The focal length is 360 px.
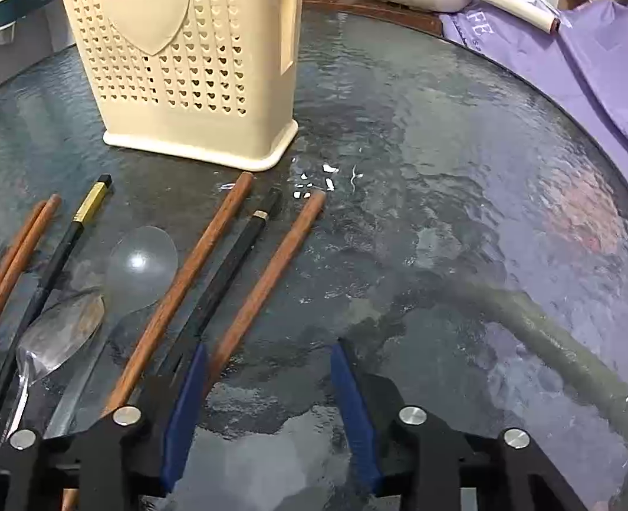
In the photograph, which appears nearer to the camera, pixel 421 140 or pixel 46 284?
pixel 46 284

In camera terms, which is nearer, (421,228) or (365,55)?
(421,228)

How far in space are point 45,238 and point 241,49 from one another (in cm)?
15.0

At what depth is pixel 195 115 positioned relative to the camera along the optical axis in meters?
0.19

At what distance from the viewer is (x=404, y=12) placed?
56.5 cm

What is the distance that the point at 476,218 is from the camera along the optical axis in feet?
0.66

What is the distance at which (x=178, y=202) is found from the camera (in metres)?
0.19

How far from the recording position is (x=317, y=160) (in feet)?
0.73

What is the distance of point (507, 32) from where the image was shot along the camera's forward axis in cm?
51.8

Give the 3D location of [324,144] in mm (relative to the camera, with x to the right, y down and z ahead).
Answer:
(8, -73, 234)

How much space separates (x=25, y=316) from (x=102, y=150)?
139 millimetres

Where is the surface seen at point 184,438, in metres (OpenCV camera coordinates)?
(-0.029, 0.043, 0.074)

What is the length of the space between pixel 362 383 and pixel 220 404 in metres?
0.06

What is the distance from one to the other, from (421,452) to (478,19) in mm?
755

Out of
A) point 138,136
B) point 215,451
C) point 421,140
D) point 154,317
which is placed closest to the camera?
point 215,451

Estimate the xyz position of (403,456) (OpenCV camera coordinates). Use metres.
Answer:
(0.021, 0.043, 0.068)

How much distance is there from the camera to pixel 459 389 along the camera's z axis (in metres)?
0.14

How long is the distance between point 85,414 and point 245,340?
2.89 inches

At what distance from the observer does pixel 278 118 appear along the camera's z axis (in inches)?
7.90

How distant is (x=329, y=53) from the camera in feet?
1.17

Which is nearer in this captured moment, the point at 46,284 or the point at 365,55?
the point at 46,284

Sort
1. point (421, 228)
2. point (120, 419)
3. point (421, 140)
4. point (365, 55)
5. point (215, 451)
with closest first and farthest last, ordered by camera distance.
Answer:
point (120, 419) → point (215, 451) → point (421, 228) → point (421, 140) → point (365, 55)

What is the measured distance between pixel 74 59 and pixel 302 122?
0.37 metres
